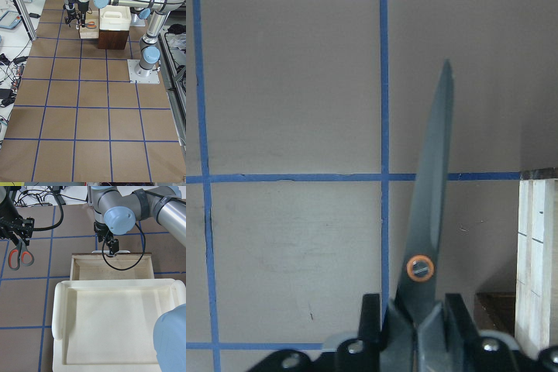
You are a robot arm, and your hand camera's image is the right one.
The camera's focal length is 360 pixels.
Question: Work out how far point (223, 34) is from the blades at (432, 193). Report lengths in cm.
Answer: approx. 44.3 cm

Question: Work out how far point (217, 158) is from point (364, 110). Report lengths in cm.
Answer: approx. 20.8 cm

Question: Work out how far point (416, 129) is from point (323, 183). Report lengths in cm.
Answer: approx. 14.3 cm

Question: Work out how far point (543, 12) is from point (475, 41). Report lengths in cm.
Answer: approx. 9.3 cm

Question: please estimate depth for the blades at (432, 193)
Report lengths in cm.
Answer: approx. 14.0 cm

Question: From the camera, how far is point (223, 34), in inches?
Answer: approx. 18.5 in

